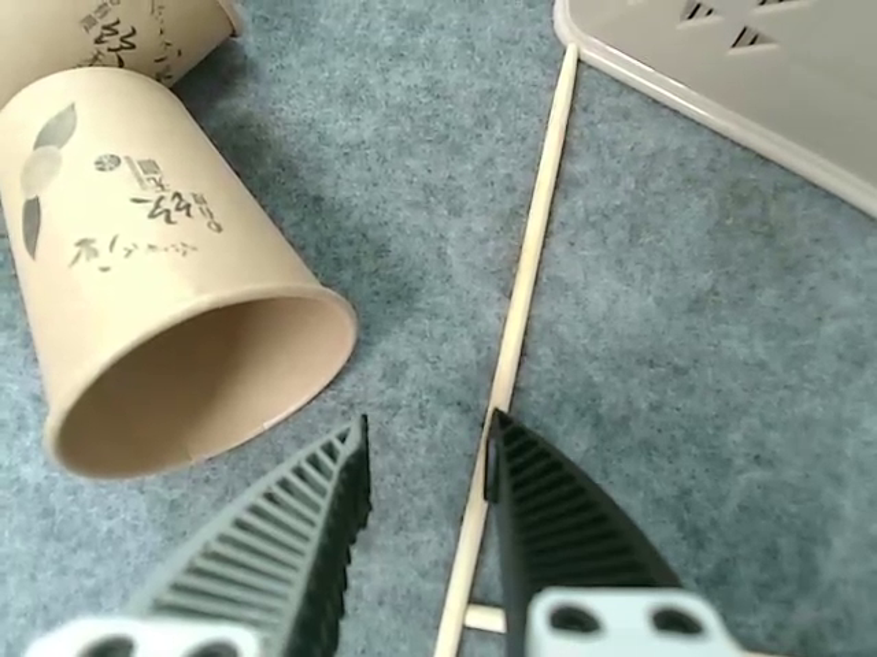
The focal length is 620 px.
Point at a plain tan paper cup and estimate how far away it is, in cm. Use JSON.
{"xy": [174, 279], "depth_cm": 10.8}
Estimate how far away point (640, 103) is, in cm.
16.4
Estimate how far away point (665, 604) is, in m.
0.074
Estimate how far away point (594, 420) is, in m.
0.153
